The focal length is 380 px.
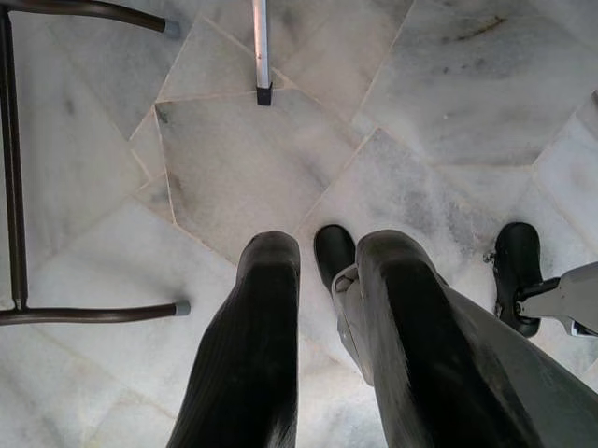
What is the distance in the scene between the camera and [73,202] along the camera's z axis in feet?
2.118

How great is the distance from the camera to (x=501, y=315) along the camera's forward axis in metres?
0.627

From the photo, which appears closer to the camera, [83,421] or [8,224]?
[8,224]

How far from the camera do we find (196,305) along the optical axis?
25.68 inches

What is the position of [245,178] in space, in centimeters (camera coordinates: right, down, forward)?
(-9.6, -7.5, 64.1)

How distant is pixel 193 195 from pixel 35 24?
1.297 feet

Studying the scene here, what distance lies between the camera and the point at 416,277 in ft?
0.232

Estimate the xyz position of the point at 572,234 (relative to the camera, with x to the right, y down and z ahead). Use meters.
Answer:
(0.473, 0.021, 0.652)

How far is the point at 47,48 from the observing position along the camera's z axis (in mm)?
637

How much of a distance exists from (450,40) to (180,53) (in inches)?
18.01

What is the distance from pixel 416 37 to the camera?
0.631 metres

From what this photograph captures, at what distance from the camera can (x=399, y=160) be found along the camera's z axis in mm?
640

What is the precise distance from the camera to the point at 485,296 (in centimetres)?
65.3

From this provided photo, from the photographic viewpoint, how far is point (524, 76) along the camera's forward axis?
24.99 inches

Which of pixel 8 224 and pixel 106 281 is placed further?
pixel 106 281

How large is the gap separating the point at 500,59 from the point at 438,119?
0.146 metres

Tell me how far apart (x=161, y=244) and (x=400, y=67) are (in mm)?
507

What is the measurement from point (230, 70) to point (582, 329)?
63.8 cm

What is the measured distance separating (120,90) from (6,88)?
0.161 metres

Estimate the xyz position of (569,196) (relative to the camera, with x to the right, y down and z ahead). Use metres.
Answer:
(0.465, -0.046, 0.647)
